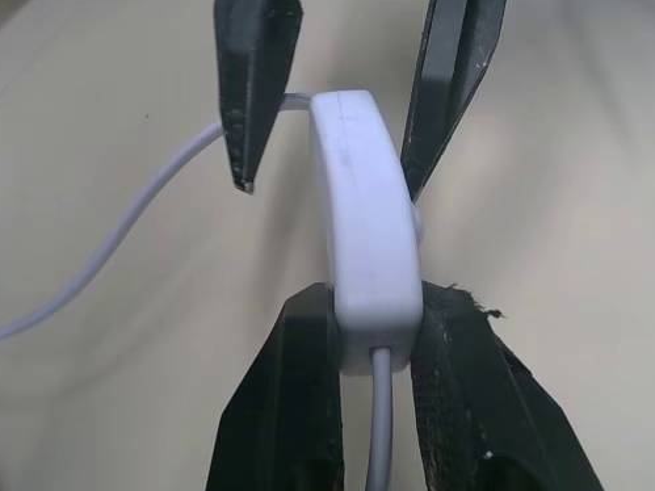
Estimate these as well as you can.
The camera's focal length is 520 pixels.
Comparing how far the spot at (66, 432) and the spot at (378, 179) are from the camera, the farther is the spot at (66, 432).
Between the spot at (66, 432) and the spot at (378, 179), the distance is 14.6 centimeters.
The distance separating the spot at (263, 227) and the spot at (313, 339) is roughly 13.9 centimeters.
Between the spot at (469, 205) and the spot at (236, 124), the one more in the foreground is the spot at (236, 124).
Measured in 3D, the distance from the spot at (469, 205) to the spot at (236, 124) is 11.4 centimeters.
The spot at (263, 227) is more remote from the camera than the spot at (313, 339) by 13.6 centimeters.
